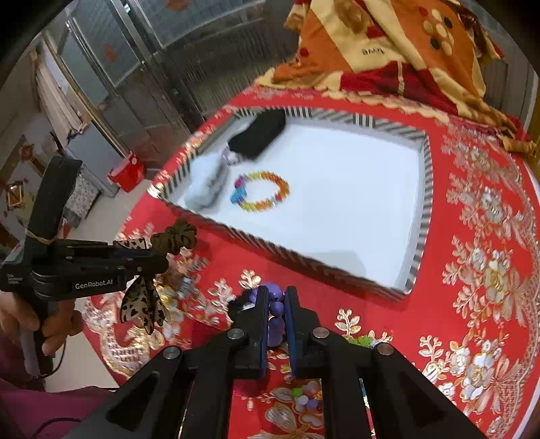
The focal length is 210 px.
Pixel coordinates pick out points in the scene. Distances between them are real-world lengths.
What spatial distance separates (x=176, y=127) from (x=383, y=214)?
4.516 feet

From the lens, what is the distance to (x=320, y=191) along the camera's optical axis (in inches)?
9.24

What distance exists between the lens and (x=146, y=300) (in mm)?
170

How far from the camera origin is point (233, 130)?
1.140 ft

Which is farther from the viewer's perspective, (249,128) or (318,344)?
(249,128)

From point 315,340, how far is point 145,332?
0.789ft

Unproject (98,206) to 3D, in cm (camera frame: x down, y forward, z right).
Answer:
(-48.4, 220.7, -251.8)

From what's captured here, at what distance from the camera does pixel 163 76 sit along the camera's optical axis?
77.2 centimetres

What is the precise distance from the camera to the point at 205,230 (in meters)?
0.257

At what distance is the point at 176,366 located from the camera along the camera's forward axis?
5.4 cm

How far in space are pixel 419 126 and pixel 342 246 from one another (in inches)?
11.21

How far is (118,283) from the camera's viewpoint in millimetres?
126

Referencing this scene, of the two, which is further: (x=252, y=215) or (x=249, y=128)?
(x=249, y=128)

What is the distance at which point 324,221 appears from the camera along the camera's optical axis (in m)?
0.215

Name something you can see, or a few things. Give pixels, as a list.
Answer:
- purple bead bracelet (275, 317)
- orange blanket (388, 44)

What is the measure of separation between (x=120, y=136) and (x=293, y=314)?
8.661 feet

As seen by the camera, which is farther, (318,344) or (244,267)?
(244,267)

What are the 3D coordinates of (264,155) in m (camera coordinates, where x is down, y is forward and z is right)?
(-0.125, 0.294, -0.012)
